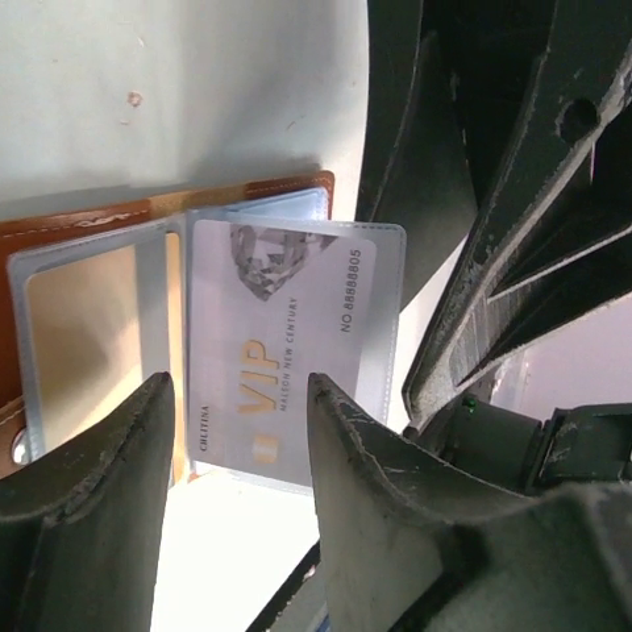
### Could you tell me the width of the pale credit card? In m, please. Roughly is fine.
Around 0.05 m across.

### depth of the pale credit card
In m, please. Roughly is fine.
That's 0.17 m.

